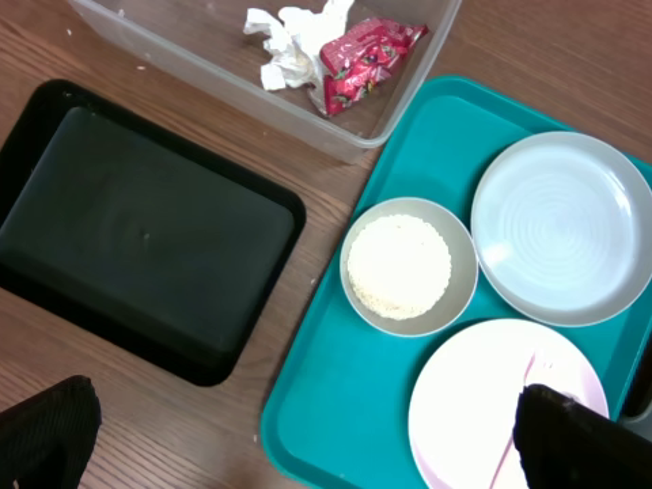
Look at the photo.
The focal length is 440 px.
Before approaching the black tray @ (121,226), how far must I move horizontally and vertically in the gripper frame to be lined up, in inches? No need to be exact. Left: 7 inches and down: 4 inches
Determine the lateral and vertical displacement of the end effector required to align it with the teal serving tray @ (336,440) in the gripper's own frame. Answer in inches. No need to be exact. Right: 1 inch, down: 11 inches
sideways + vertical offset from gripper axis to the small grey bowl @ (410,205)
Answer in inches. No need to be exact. Right: 4 inches and down: 3 inches
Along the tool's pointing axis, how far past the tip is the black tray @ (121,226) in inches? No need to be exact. 12 inches
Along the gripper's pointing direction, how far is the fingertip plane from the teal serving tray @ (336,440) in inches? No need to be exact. 9 inches
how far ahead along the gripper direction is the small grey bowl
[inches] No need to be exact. 12 inches
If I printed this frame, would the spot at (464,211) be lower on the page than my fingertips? No
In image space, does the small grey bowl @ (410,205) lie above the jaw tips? Yes
